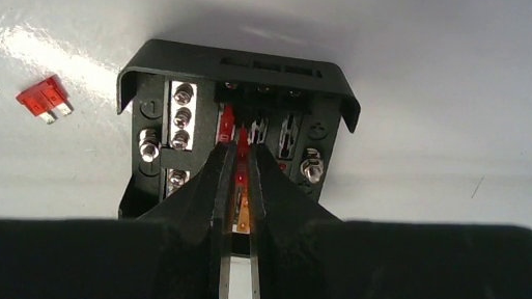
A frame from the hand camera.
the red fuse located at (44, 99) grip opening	1.9 cm
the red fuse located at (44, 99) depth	18.1 cm
